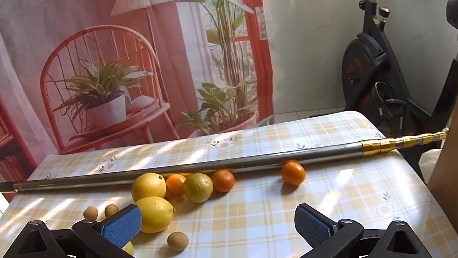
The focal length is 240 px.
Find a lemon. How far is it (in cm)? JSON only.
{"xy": [156, 209], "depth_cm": 32.2}
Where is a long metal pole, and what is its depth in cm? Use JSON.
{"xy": [371, 147], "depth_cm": 37.0}
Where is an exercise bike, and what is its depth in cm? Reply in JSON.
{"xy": [376, 91], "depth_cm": 64.2}
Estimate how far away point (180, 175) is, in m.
0.401
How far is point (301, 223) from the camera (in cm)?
11.6
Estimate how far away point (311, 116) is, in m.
1.437
